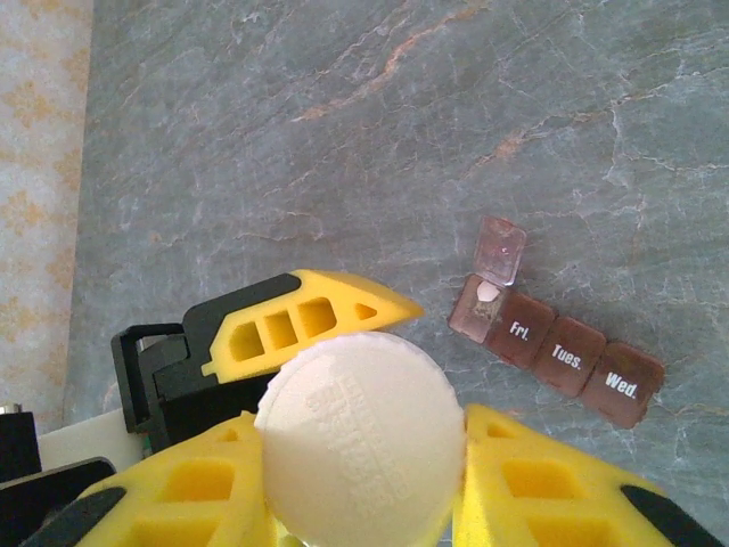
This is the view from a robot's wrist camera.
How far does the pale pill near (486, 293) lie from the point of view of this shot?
roughly 26.7 centimetres
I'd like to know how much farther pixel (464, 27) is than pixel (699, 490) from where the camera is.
roughly 7.1 centimetres
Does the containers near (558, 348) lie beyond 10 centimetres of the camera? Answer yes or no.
yes
